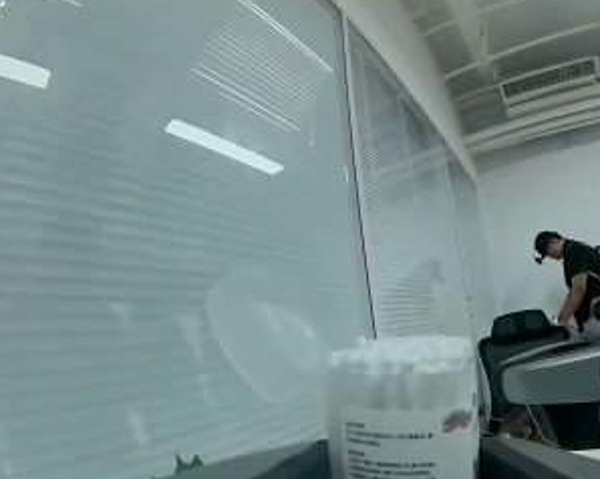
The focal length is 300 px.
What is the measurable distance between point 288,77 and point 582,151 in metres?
2.954

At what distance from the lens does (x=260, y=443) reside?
0.484m

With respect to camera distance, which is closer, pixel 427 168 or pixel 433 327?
pixel 433 327

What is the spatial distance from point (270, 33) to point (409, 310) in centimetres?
93.7

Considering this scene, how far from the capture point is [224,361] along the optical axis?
0.498 m

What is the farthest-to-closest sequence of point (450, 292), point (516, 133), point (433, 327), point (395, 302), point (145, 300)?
point (516, 133) → point (450, 292) → point (433, 327) → point (395, 302) → point (145, 300)

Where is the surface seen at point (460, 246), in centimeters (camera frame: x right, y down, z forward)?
(92.4, 1.9, 162.4)

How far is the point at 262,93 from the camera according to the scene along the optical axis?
0.736 meters

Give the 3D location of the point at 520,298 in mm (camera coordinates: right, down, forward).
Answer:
(1924, 488, 2178)

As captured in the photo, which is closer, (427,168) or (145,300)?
(145,300)

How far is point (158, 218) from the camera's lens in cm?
49.4

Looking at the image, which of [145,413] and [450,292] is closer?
[145,413]

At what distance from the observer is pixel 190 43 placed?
60.9 cm

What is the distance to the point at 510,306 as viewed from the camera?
7.279ft

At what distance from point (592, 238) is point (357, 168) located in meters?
2.499

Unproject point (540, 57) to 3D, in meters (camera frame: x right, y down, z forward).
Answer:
(2.038, -1.858, 2.109)

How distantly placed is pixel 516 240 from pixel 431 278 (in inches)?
72.38

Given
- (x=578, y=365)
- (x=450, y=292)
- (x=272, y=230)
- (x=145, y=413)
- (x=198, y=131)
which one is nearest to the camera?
(x=578, y=365)

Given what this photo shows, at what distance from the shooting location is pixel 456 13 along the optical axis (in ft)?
6.136

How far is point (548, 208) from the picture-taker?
2.197 m

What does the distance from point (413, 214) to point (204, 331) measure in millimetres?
969

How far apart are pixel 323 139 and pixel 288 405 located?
2.233 feet

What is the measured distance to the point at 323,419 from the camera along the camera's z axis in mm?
588
